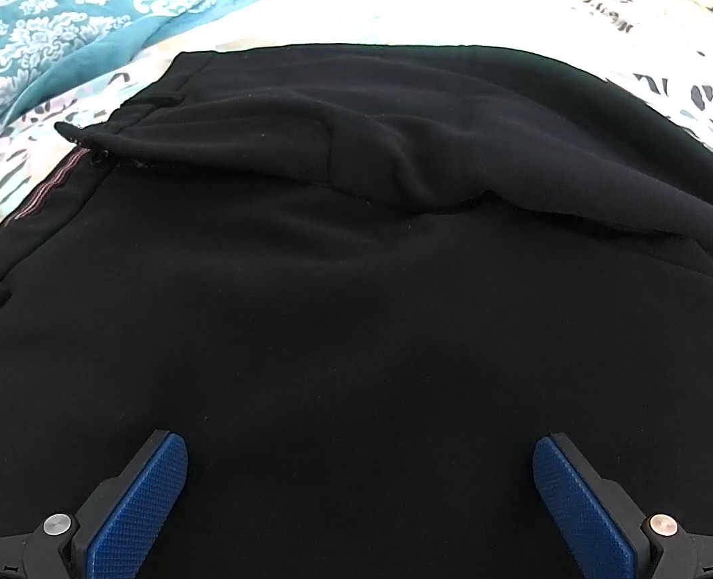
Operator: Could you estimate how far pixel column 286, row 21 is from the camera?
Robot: 36 centimeters
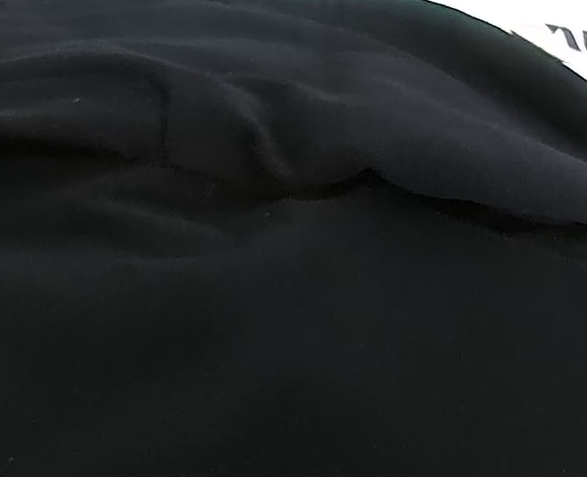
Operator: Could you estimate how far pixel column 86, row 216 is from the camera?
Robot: 14 centimeters
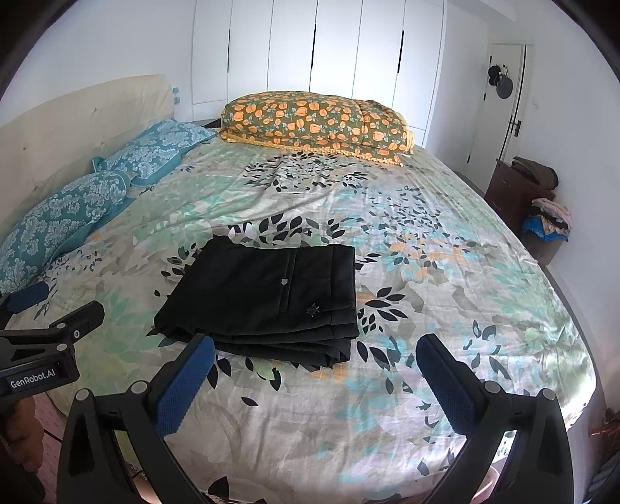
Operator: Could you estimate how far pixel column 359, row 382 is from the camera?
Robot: 30 centimeters
